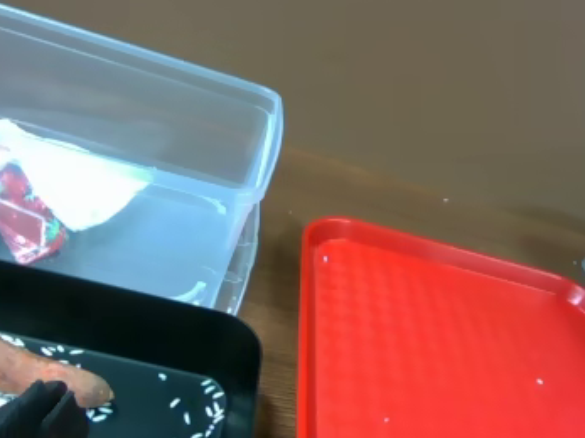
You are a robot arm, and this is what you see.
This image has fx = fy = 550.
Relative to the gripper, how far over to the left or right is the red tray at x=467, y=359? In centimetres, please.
Best guess: 8.8 centimetres right.

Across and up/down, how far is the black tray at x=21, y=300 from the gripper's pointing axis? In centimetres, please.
The in-plane displacement from the gripper axis to the black tray at x=21, y=300 amounts to 16.8 centimetres left and 9.0 centimetres down.

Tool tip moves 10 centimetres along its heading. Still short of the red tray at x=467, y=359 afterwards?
yes

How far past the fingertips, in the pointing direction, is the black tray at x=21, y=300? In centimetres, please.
16.2 centimetres in the pointing direction.

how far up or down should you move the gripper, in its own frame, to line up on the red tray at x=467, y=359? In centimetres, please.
The up/down offset of the red tray at x=467, y=359 from the tool axis, in the gripper's frame, is 19.5 centimetres down.

